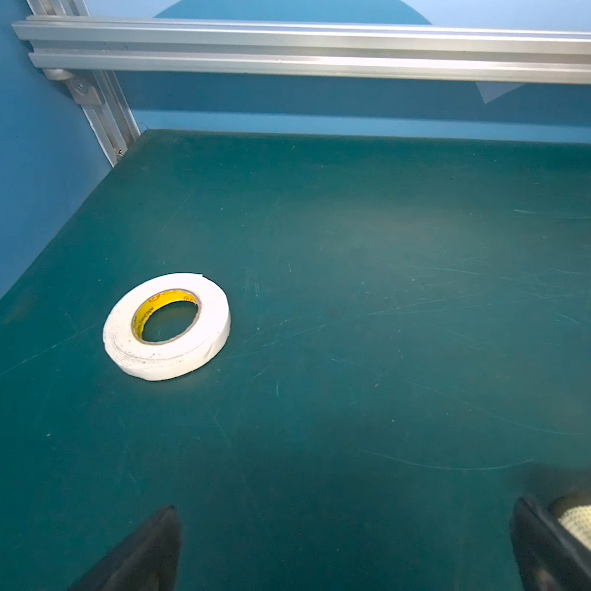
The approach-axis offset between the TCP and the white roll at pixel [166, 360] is 102 millimetres.
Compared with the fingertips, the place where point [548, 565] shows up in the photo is lower.
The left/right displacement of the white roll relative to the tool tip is 103 millimetres left.
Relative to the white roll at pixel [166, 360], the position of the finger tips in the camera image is lower.
